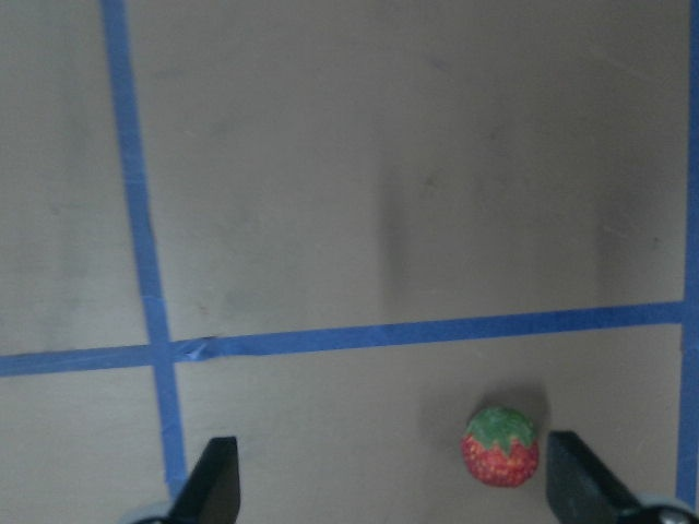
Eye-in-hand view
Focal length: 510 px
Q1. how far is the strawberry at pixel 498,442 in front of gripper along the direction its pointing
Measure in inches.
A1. 1.7 inches

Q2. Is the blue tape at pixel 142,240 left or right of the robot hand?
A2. Left

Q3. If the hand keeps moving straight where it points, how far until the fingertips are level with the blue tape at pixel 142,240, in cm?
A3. 6.3 centimetres

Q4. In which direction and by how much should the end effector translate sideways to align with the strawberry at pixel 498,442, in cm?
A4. 4.7 centimetres right

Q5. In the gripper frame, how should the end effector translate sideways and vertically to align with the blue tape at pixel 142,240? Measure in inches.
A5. 4.0 inches left, then 2.4 inches up

